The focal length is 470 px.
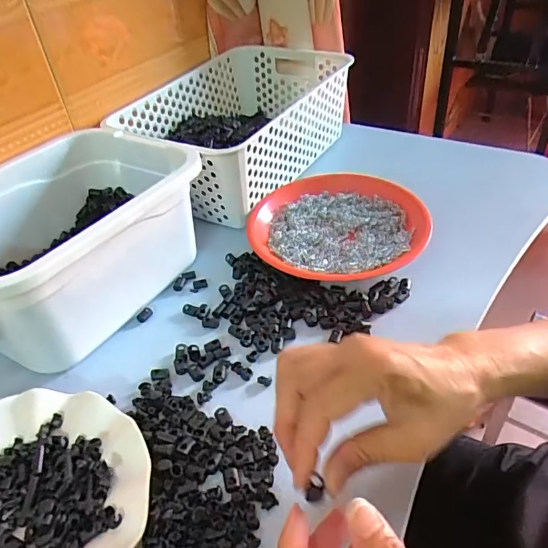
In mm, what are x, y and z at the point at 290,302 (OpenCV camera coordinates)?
(17, 28, 461)

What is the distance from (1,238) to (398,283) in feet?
1.313

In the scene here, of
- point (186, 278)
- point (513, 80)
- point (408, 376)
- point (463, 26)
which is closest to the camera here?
point (408, 376)

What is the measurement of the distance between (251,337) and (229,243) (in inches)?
5.82

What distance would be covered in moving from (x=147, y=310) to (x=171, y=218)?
9.4 centimetres

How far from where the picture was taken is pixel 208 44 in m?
0.694

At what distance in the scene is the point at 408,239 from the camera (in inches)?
19.71

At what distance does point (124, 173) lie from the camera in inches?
21.25

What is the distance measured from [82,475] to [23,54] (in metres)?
0.405

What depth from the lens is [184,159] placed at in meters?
0.470

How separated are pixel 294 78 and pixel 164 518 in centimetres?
60.8

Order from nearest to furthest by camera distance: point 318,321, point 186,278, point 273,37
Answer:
point 318,321 → point 186,278 → point 273,37

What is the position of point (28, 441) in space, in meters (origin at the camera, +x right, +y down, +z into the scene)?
(-0.183, 0.125, 0.352)

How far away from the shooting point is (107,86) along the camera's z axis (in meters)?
0.566

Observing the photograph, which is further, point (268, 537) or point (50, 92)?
point (50, 92)

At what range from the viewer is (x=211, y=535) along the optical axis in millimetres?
297

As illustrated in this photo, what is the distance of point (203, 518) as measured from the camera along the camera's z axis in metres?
0.303

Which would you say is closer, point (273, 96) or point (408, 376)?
point (408, 376)

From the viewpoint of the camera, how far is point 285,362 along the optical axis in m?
0.288

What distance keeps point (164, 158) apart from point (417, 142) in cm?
38.9

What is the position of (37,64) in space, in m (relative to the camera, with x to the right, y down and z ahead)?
(-0.244, -0.216, 0.487)

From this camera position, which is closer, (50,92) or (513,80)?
(50,92)

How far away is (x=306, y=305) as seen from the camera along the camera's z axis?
45.6cm
